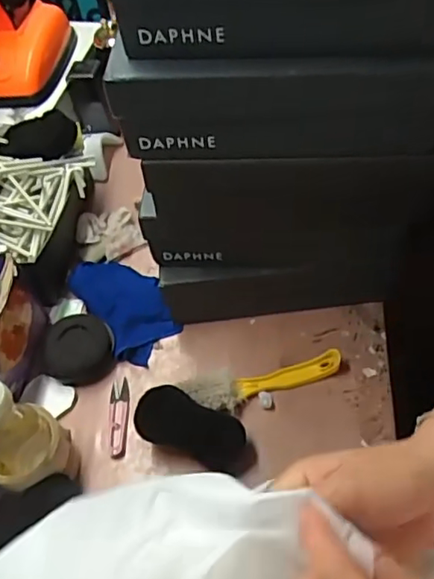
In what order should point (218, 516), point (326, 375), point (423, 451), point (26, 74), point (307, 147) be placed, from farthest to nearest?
point (26, 74)
point (326, 375)
point (307, 147)
point (423, 451)
point (218, 516)

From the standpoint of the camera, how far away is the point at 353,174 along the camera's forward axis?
1.888 feet

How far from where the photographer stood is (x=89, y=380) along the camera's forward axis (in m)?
0.746

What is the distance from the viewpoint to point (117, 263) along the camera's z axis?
858mm

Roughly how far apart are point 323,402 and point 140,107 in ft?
1.334

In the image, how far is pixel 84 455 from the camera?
2.302ft

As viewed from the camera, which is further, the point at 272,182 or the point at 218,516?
the point at 272,182

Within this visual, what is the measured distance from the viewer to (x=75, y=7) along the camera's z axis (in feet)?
3.602

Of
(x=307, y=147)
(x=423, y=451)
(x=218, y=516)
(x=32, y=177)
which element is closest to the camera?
(x=218, y=516)

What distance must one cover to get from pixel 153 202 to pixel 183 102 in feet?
0.461

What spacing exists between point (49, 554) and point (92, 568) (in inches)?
1.54

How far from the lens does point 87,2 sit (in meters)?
1.080

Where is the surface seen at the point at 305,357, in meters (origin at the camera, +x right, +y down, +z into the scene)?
(0.114, 0.087, 0.739)

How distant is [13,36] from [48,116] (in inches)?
7.41

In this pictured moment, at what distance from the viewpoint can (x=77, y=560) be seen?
0.321 metres

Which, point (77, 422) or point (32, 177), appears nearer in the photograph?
point (77, 422)

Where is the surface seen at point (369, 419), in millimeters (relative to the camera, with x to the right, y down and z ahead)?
(183, 155, 686)

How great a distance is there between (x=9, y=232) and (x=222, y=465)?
43.3 centimetres

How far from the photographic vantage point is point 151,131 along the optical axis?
54.2 centimetres

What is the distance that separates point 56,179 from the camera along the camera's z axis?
2.684ft

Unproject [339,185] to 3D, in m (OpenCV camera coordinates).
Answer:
(0.127, -0.107, 0.591)

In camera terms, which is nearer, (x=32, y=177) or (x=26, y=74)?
(x=32, y=177)

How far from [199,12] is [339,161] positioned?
19.0 centimetres
